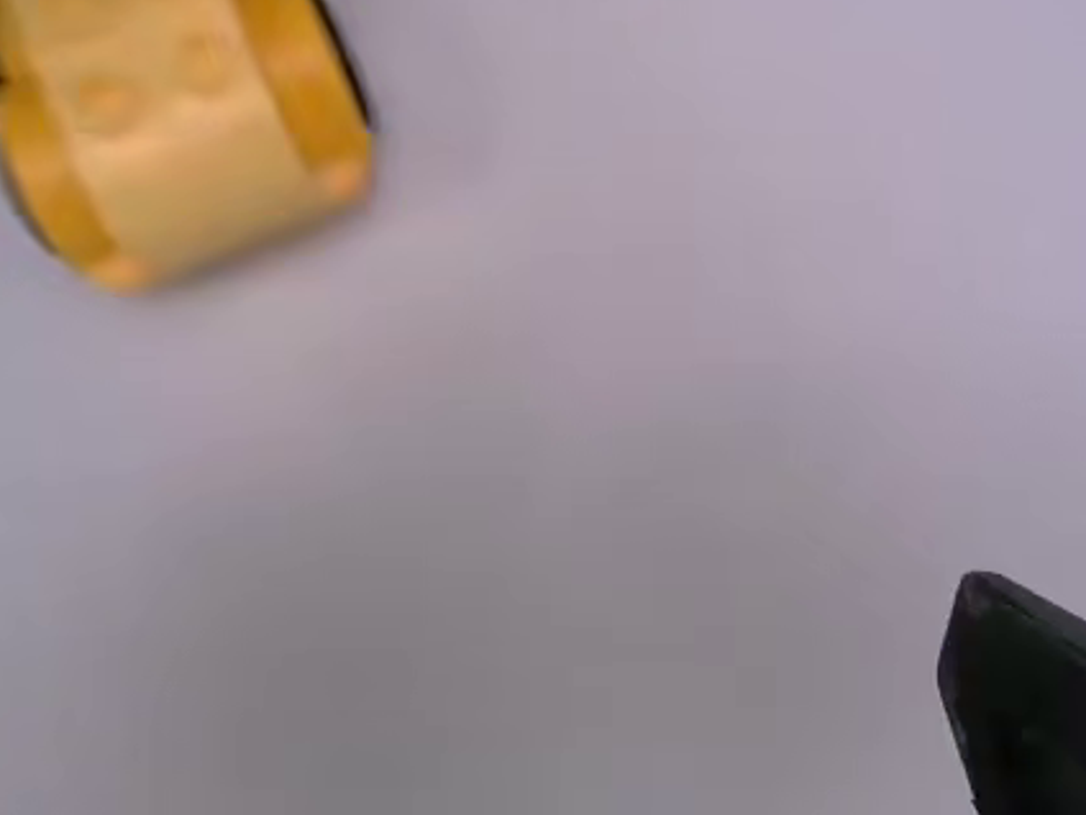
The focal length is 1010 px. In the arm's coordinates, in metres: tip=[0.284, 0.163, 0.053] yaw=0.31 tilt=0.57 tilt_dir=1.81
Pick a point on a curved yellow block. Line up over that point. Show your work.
Curved yellow block: pixel (178, 116)
Spot straight below the gripper: (438, 515)
Offset right in the image ≈ -0.039 m
Offset up in the image ≈ 0.064 m
Image right, in the arm's axes = (cos(yaw), sin(yaw)) = (cos(0.31), sin(0.31)) = (0.952, 0.305)
Image up, in the arm's axes = (-sin(yaw), cos(yaw)) = (-0.305, 0.952)
Move = offset right · image right + offset up · image up = -0.039 · (0.952, 0.305) + 0.064 · (-0.305, 0.952) = (-0.057, 0.049) m
New position = tip + move = (0.284, 0.163) + (-0.057, 0.049) = (0.227, 0.212) m
Length of the move = √((-0.057)² + 0.049²) = 0.075 m
Already lined up (within 0.02 m)? 0.075 ≥ 0.02, so no
